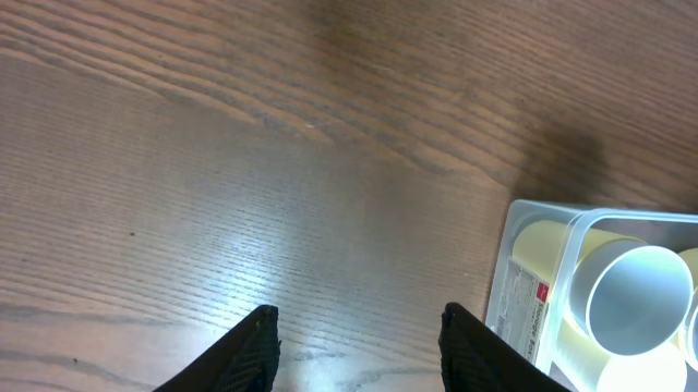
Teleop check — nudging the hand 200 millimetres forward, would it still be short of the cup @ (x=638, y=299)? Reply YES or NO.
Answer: NO
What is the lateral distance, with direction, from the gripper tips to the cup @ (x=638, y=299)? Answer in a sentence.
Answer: To be in line with the cup @ (x=638, y=299), the fingertips should slide 19.5 centimetres to the right.
